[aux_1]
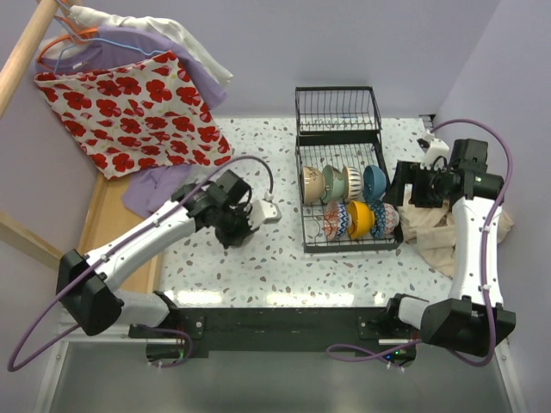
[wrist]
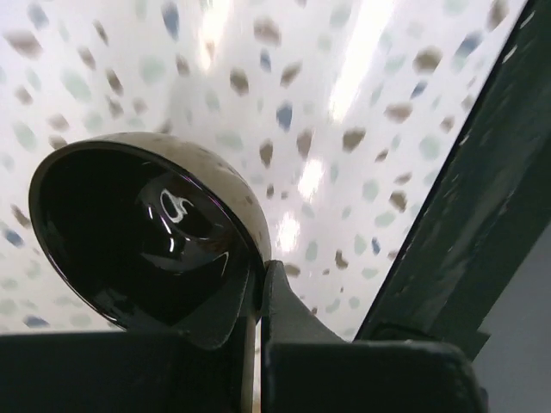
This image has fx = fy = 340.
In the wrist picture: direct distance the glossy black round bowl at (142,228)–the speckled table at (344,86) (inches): 6.9
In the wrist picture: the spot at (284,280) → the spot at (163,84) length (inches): 7.7
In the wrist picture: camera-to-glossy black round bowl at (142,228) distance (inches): 7.0
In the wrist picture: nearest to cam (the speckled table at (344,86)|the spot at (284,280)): spot at (284,280)
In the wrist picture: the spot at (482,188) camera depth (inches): 11.1
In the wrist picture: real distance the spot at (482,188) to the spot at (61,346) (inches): 12.5
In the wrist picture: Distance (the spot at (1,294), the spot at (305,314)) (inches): 13.5
